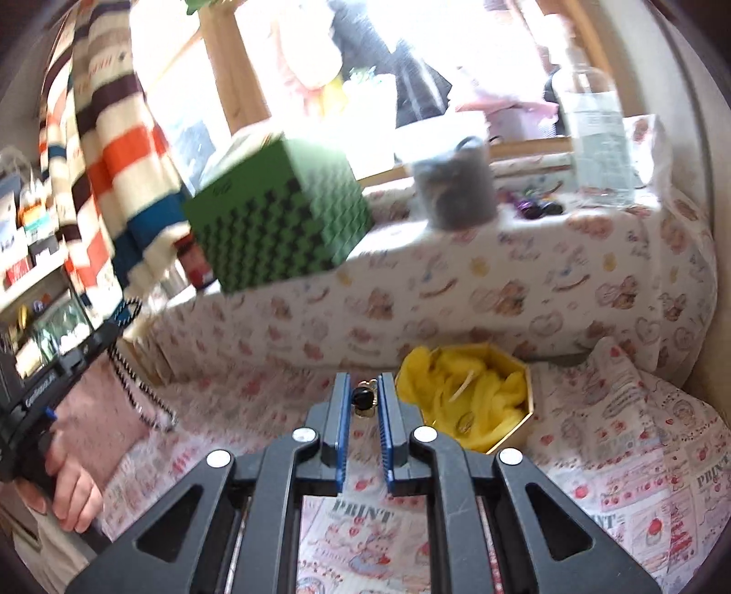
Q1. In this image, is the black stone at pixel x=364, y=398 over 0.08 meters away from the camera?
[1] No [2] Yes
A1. 2

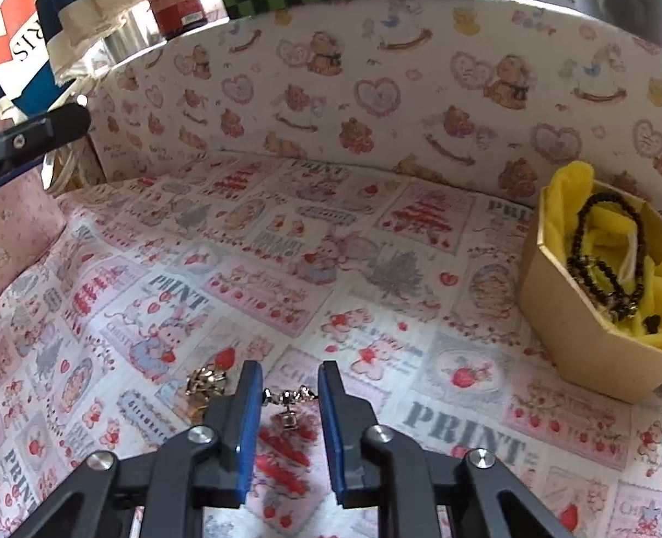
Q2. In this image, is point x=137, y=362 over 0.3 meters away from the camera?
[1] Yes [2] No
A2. 2

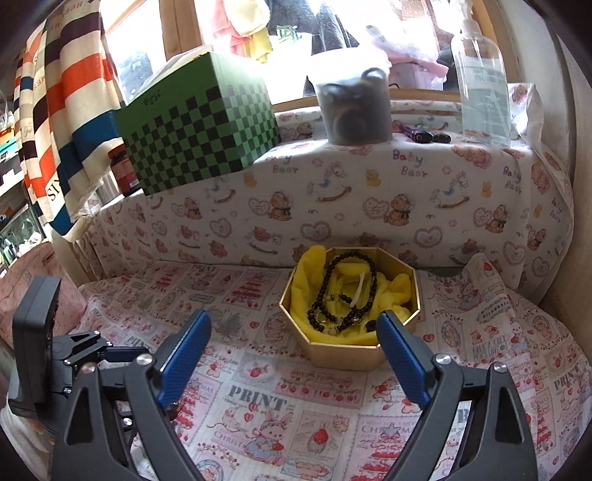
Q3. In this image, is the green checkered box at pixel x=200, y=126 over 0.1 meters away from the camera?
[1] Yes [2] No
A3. 1

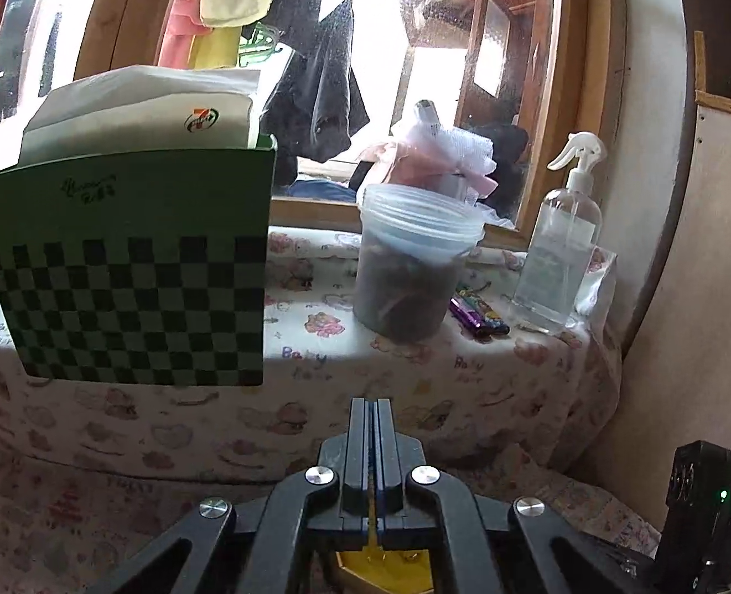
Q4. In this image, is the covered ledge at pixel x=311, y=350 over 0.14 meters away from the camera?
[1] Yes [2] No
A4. 1

